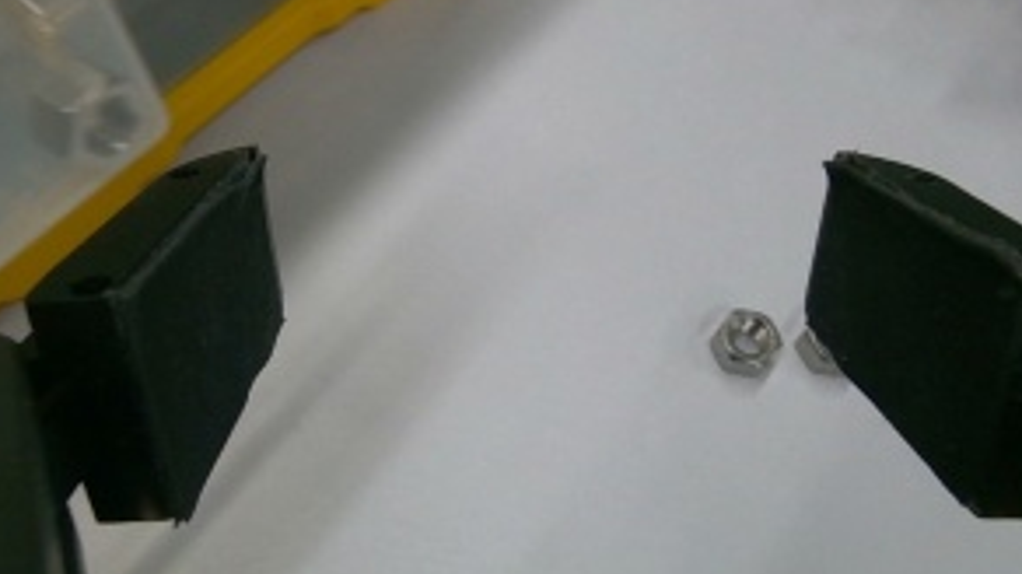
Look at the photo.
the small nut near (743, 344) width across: 2.2 centimetres.
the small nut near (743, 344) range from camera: 27.0 centimetres.
